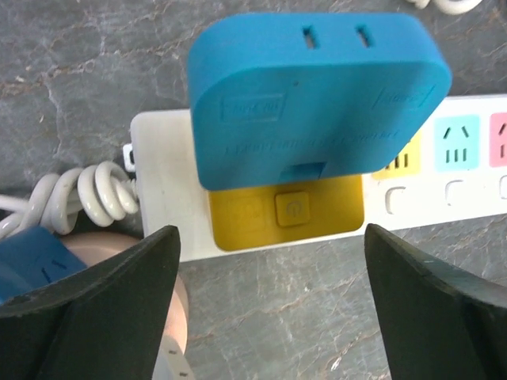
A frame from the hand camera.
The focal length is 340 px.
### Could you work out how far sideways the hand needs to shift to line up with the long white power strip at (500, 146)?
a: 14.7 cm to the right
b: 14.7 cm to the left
a: 14.7 cm to the right

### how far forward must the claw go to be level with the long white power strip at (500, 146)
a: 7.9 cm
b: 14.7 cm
a: 7.9 cm

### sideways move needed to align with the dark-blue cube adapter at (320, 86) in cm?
1.2 cm to the right

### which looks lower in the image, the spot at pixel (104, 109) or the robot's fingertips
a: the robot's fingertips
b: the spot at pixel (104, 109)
a: the robot's fingertips

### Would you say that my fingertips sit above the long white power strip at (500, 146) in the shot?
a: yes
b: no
b: no

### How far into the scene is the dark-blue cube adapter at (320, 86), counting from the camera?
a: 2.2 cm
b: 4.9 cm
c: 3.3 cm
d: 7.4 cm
d: 7.4 cm

